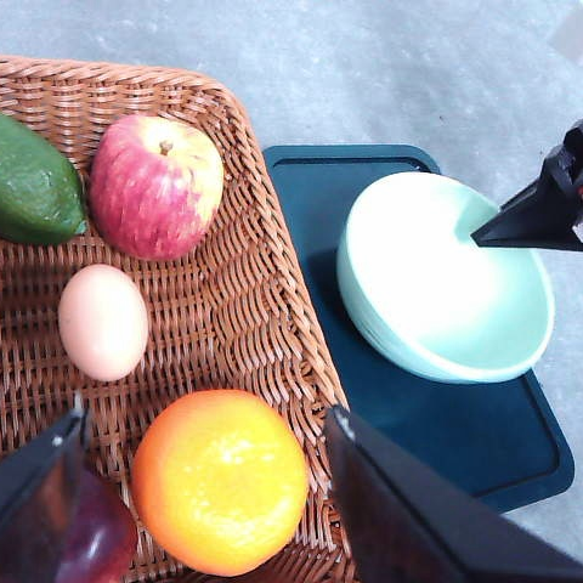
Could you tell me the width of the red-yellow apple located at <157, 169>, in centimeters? 6.7 cm, roughly.
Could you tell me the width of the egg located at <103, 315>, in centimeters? 4.2 cm, roughly.
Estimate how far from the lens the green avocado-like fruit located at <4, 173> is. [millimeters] It's roughly 265 mm from the lens.
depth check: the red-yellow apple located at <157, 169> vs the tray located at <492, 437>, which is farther The tray sits farther back.
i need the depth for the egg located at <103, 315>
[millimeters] Approximately 262 mm.
